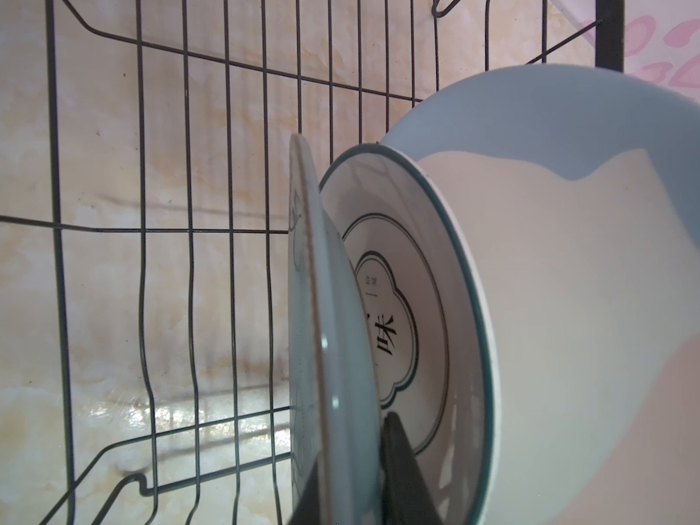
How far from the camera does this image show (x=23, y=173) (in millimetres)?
203

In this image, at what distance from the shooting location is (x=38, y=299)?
8.11 inches

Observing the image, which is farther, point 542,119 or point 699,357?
point 542,119

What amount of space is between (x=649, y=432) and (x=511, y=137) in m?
0.114

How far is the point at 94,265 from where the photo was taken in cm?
21.5

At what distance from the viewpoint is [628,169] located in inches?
3.70

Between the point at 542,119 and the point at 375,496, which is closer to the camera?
the point at 375,496

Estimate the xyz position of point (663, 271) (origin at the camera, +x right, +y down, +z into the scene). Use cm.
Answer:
(10.0, 0.3, 8.9)

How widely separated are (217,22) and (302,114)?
0.086m

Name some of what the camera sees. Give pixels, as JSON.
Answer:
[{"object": "character plate", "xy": [408, 345]}, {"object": "grey-blue plate", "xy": [313, 318]}]

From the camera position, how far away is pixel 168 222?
0.227 m

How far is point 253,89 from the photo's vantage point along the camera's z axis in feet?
0.794

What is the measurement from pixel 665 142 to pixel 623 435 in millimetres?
93

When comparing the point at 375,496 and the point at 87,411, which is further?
the point at 87,411

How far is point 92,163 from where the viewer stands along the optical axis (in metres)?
0.213

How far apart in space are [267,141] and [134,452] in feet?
0.799

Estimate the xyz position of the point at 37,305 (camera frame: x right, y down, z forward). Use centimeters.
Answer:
(-20.9, 2.7, 20.6)

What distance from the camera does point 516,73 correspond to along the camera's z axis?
0.392 ft
